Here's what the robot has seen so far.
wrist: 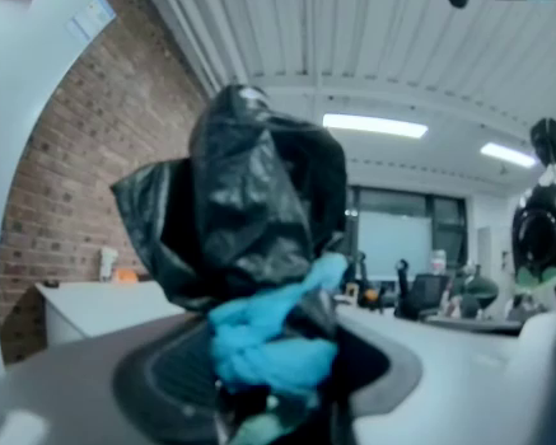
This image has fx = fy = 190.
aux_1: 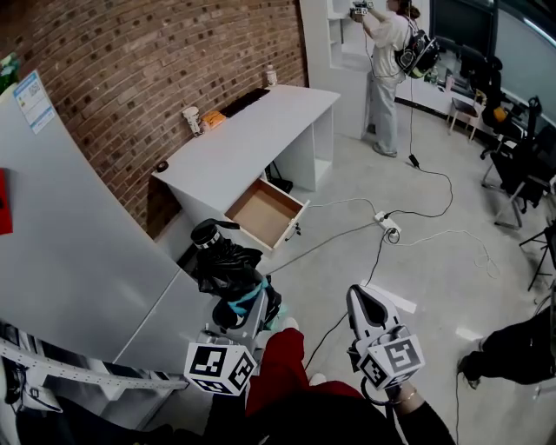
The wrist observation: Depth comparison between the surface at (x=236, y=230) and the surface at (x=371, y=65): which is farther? surface at (x=371, y=65)
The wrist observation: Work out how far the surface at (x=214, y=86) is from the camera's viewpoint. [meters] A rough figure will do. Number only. 1.5
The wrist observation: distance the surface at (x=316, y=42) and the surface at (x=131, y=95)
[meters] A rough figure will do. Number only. 1.5
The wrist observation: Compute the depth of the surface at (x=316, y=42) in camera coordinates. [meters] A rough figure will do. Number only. 1.3
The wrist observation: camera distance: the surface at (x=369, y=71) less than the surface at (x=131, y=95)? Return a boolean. False
